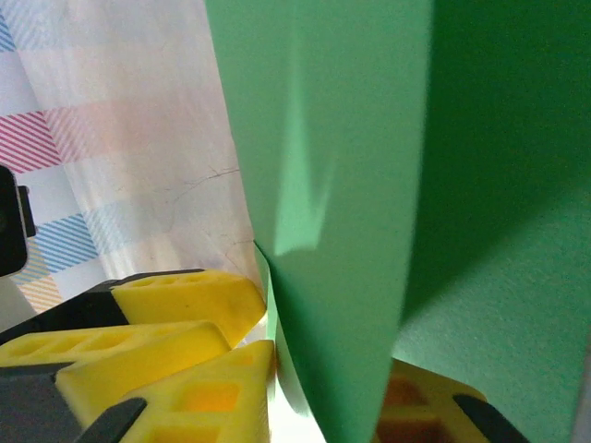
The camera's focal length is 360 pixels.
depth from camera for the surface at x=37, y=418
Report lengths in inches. Estimated at 3.3 in.
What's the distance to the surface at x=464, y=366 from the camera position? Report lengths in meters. Its depth is about 0.078 m.
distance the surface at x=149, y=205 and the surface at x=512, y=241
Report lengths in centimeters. ~21.9 cm
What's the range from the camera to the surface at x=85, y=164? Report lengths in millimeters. That's 383 mm.
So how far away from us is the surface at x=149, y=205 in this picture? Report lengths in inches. Roughly 9.3 in from the viewpoint.
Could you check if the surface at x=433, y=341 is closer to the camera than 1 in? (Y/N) N
